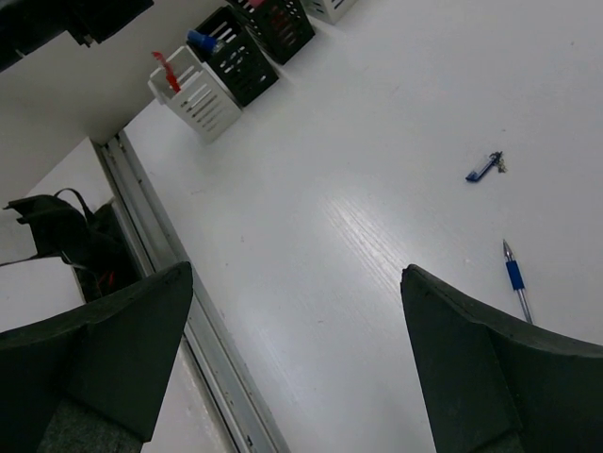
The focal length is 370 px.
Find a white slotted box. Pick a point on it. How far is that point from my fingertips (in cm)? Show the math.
Where the fingertips would meet: at (295, 271), depth ≈ 14.9 cm
White slotted box: at (202, 103), depth ≈ 54.8 cm
Ahead = object depth - fingertip depth = 54.8 - 14.9 = 39.9 cm
Right of the fingertips ≈ -15.4 cm
Down from the fingertips ≈ -19.8 cm
Distance = √(ahead² + right² + down²) = √(39.9² + (-15.4)² + (-19.8)²) = 47.1 cm
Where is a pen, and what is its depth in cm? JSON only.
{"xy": [512, 264], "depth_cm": 37.2}
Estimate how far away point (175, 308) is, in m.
0.13
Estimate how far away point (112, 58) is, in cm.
66.7
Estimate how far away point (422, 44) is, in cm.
51.8
